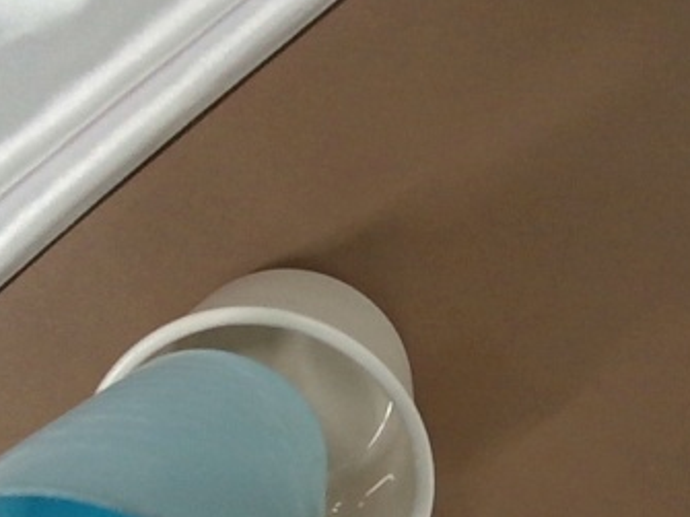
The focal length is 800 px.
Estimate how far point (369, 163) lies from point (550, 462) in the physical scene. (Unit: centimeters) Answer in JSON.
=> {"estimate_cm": 12.7}
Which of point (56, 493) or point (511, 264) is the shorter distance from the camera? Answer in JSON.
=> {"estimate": "point (56, 493)"}
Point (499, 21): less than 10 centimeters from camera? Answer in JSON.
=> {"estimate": false}
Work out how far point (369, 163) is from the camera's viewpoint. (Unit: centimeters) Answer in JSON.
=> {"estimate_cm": 27.5}
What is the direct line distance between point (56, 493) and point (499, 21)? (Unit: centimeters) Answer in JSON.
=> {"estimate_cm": 20.9}
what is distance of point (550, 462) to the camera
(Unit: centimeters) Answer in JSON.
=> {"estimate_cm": 28.9}
